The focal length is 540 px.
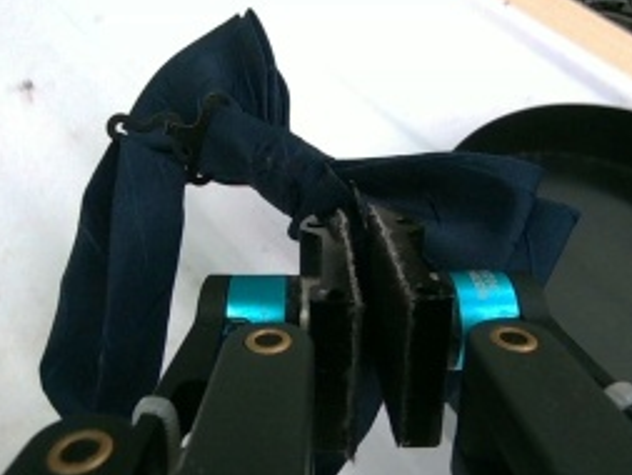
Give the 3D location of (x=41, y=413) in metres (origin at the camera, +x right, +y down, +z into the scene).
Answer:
(-0.087, 0.055, 0.168)

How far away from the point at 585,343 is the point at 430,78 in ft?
0.47

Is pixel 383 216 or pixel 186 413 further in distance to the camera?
pixel 383 216

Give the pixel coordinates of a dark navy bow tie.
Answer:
(138,221)

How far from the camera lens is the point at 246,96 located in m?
0.14

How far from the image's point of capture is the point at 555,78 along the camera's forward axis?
0.924 feet

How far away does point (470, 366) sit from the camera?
69mm

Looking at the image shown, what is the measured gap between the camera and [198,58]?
0.454 feet

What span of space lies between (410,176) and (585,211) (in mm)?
147

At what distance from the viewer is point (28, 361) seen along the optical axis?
0.18 m

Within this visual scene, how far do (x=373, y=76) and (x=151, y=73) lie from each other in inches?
4.27

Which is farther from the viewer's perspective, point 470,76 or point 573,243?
point 470,76

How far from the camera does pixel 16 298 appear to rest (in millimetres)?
188

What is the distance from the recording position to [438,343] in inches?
3.03

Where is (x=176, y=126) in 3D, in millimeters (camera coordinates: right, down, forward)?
(-33, -26, 127)

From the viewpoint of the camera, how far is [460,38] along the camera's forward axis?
29.4 centimetres

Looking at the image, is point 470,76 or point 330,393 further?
point 470,76

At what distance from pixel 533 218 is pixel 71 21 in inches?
10.06
